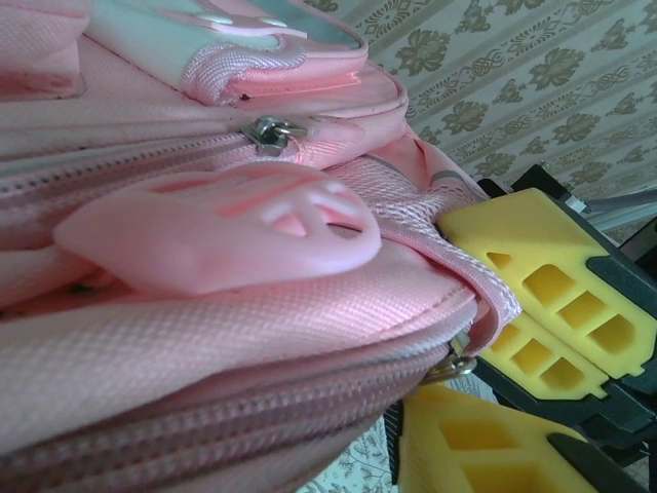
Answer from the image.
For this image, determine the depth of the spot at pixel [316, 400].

6.2 centimeters

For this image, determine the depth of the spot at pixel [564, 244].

9.9 centimeters

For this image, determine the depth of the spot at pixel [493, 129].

64.4 centimeters

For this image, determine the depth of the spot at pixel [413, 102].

59.2 centimeters

